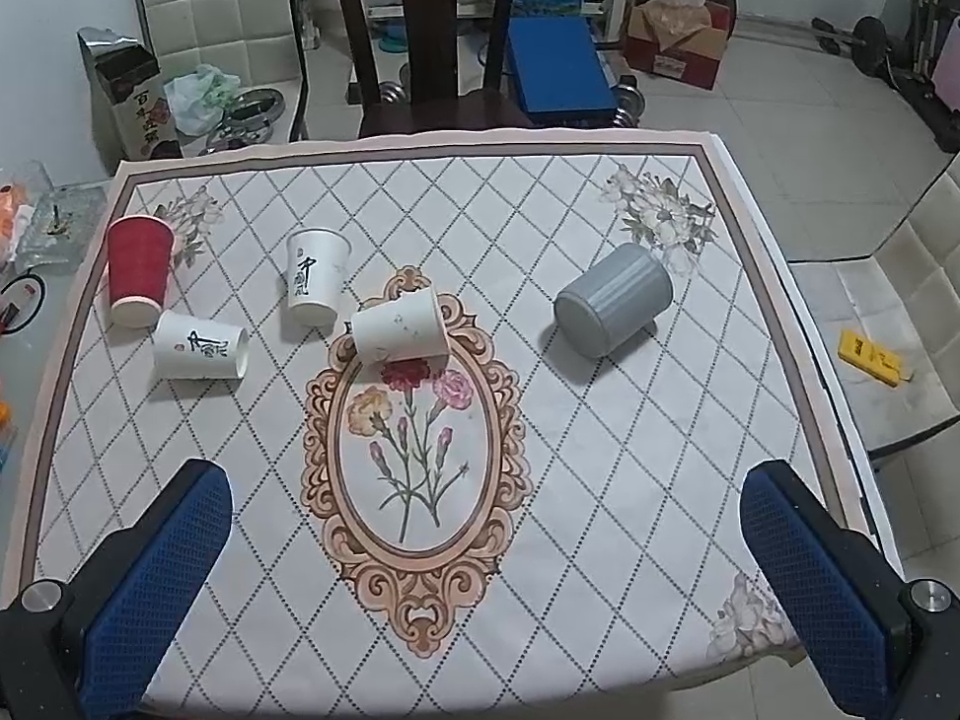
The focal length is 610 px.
- Which one is physically more compact, the white printed cup @ column 394, row 329 or the grey cup @ column 625, row 290?
= white printed cup
- Horizontally in the image, is the plain white cup @ column 318, row 254 on the left or the right of the diamond-pattern cloth @ column 629, row 579?
= left
- Would the red cup @ column 136, row 241 have to shift to the right or to the left to be centred horizontally in the shot?
= right
- Is the width of the plain white cup @ column 318, row 254 over 14cm? Return a boolean.
= False
- Given the grey cup @ column 625, row 290, is the red cup @ column 136, row 241 left or right of it in the image?
= left
- Considering only the image's vertical axis, to reach the red cup @ column 136, row 241, which way does the diamond-pattern cloth @ column 629, row 579 need to move?
= up
